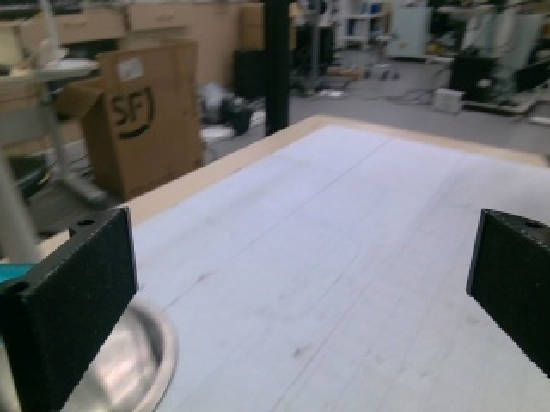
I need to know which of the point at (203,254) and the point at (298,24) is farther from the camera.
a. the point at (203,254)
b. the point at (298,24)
b
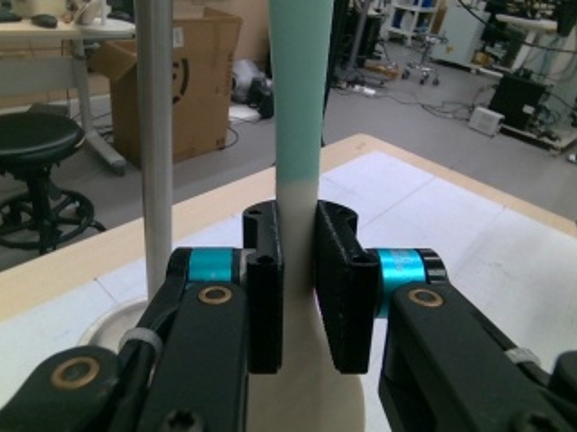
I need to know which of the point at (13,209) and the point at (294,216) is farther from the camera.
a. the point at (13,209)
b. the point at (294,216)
a
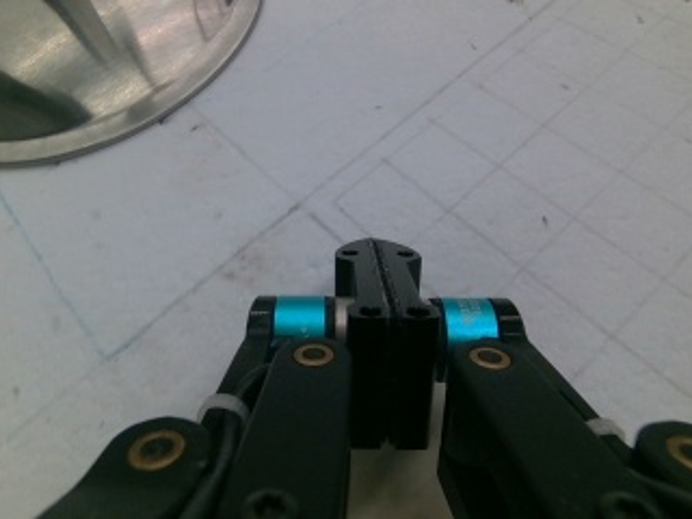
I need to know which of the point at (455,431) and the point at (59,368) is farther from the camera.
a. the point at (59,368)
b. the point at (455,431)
a
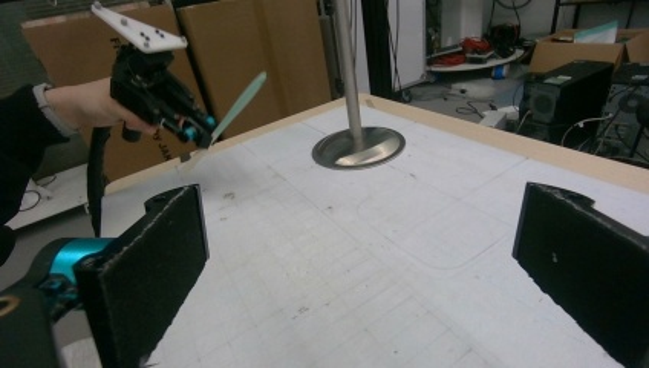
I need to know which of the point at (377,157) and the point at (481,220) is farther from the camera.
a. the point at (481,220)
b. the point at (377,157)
b
